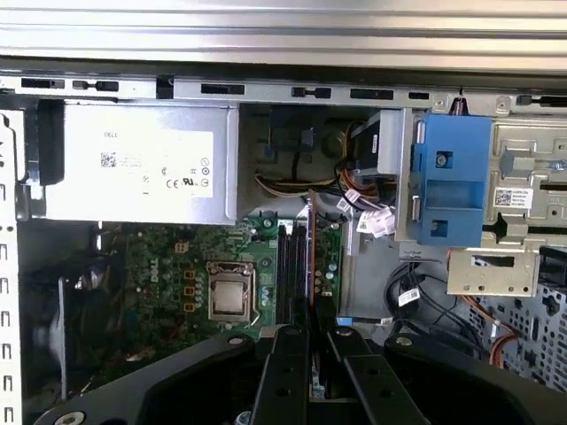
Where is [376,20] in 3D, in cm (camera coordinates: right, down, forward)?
(5.4, -11.4, 20.3)

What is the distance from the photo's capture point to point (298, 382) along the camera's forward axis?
8.6cm

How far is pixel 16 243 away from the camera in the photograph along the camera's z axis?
0.728 feet

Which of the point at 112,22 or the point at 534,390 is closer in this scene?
the point at 534,390

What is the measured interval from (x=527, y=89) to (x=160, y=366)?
0.815 feet

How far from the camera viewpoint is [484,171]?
0.218 m

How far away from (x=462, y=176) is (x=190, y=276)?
0.280 meters

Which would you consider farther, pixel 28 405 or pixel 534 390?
pixel 28 405

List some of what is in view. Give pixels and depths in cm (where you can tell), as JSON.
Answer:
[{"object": "processor socket", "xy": [231, 297], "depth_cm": 38.2}, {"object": "ram", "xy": [310, 266]}]

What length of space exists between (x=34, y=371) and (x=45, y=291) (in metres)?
0.055

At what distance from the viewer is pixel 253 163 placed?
1.128ft

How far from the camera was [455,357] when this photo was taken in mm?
100

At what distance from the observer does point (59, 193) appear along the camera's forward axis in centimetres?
23.4

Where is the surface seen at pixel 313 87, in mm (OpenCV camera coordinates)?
(18, -80, 217)

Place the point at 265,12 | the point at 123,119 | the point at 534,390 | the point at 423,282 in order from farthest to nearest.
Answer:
the point at 423,282 → the point at 123,119 → the point at 265,12 → the point at 534,390

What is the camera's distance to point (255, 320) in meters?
0.388

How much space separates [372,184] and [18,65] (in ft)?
0.988

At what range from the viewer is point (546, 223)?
9.01 inches
